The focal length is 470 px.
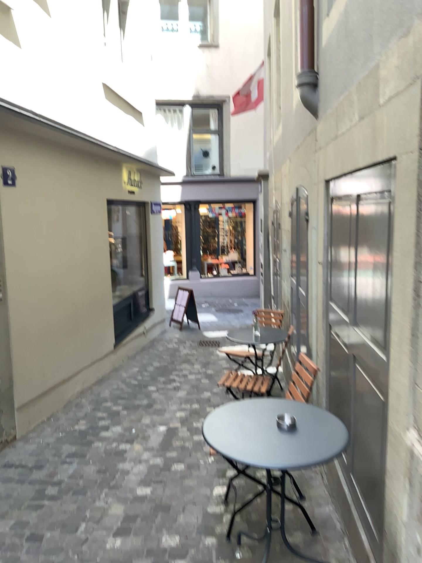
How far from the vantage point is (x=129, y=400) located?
4801mm

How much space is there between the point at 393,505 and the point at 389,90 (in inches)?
53.7

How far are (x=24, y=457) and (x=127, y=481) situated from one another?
882 millimetres

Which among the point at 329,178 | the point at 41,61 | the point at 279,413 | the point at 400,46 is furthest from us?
the point at 41,61

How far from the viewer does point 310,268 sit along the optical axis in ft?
10.7

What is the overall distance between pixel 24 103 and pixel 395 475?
369cm

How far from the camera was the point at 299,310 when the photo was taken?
15.1ft

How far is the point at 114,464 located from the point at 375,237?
2513mm

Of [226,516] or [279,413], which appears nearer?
[279,413]

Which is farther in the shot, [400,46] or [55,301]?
[55,301]

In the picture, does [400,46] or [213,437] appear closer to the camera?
[400,46]

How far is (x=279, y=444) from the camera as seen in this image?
1.78 m

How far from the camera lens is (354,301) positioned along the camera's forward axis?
7.23 ft

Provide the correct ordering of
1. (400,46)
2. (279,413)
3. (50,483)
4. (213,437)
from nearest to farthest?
(400,46), (213,437), (279,413), (50,483)

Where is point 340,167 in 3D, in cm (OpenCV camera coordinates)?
(63, -55, 231)

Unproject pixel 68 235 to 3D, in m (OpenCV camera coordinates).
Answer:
(-1.46, -0.45, 4.78)

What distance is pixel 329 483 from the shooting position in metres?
2.80

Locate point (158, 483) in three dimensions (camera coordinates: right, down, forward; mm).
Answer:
(-348, 1323, 3057)

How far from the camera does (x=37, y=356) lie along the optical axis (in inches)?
161

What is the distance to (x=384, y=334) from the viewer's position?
5.50 feet

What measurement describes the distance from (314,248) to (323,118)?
32.0 inches

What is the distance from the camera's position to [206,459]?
11.1ft

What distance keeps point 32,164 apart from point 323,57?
8.32 ft
